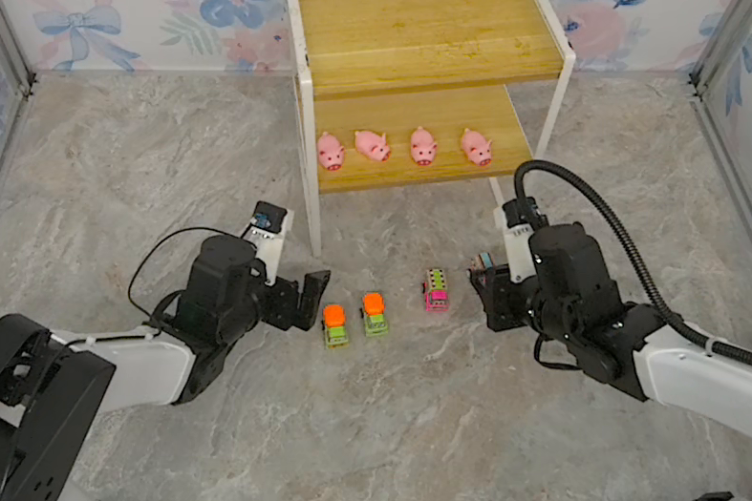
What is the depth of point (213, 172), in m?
1.10
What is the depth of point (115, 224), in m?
1.04
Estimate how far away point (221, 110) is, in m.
1.18
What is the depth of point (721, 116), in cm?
122.1
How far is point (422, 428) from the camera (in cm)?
86.0
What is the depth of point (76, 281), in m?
0.98
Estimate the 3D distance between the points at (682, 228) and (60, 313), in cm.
88.4
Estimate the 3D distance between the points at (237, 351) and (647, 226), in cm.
61.3
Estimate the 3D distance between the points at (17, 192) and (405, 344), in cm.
62.1
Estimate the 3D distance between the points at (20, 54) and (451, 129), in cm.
75.2
